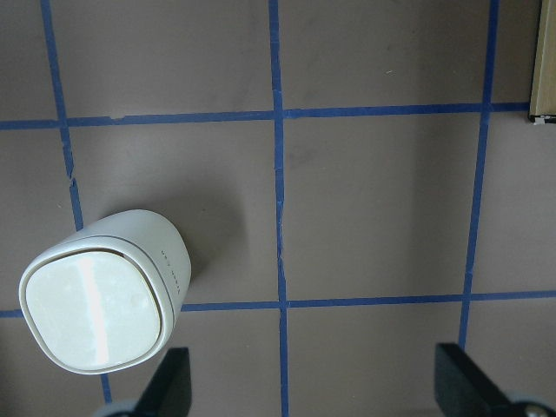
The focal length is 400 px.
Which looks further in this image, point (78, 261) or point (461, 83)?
point (461, 83)

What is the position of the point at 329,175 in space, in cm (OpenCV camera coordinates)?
(5.5, -3.5, 47.4)

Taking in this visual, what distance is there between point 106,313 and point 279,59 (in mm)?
311

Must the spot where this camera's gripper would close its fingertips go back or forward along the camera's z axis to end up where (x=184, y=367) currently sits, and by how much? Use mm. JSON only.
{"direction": "back", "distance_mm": 24}

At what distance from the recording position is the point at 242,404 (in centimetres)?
55.6

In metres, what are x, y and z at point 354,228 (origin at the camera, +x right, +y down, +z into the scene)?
(0.087, 0.027, 0.491)

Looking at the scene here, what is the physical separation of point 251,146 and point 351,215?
0.146 meters

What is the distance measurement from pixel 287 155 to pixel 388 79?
140 millimetres

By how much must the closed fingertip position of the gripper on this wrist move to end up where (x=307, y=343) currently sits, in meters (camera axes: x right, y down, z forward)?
(0.022, 0.123, 0.373)

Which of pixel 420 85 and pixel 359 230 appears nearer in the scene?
pixel 420 85

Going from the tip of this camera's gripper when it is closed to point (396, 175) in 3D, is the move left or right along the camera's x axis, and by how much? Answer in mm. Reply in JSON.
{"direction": "right", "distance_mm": 123}

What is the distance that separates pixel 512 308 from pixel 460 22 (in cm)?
36.2

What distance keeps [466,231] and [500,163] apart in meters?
0.089

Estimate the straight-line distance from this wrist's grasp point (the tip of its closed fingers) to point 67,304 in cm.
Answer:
29.0

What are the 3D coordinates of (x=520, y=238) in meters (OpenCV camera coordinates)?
(0.295, 0.041, 0.497)

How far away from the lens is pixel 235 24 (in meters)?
0.429

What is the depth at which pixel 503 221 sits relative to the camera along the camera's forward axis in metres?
0.491

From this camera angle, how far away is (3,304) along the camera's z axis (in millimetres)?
514

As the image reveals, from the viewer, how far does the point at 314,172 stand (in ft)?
1.552

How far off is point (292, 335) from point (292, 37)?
0.366 m

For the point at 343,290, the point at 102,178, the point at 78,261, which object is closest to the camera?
the point at 78,261

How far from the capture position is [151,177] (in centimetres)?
47.3

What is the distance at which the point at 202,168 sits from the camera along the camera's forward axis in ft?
1.543

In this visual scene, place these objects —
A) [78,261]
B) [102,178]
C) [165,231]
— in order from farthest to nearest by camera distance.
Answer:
[102,178], [165,231], [78,261]

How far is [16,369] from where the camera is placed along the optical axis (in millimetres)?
539

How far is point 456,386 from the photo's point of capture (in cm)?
12.7

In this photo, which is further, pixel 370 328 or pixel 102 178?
pixel 370 328
